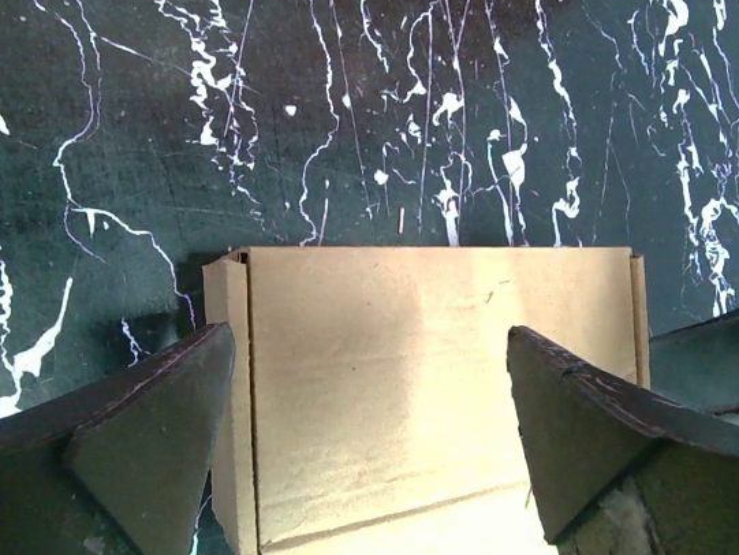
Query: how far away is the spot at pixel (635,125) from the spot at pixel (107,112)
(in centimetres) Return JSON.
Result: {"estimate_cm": 29}
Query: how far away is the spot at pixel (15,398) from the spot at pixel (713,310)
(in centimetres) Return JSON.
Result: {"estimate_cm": 39}
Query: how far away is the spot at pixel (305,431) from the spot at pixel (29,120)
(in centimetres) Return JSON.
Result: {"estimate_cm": 14}
